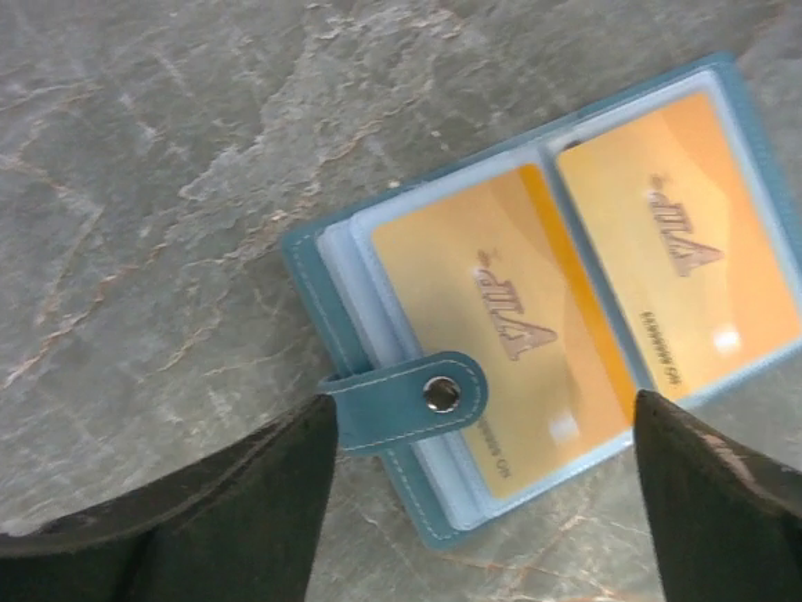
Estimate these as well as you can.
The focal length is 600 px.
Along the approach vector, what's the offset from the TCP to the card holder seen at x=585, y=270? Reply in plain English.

It's 4.8 cm.

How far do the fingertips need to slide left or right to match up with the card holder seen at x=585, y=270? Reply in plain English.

Roughly 3.1 cm right.

